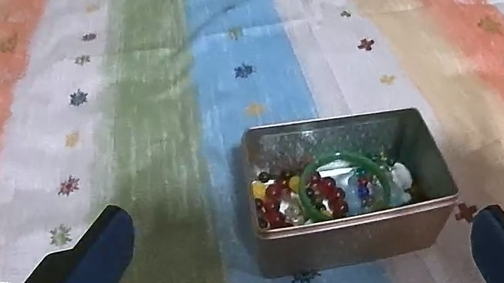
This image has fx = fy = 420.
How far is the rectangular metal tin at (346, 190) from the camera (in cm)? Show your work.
Real size ≈ 11.3 cm
Opposite edges: (331, 118), (361, 263)
Size in pixels = √((361 - 331)² + (263 - 118)²) = 148 px
Depth = focal length · real size / size in pixels = 420 · 11.3 / 148 = 32.1 cm
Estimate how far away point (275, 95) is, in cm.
42.6
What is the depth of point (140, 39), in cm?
48.4
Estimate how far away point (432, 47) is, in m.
0.484
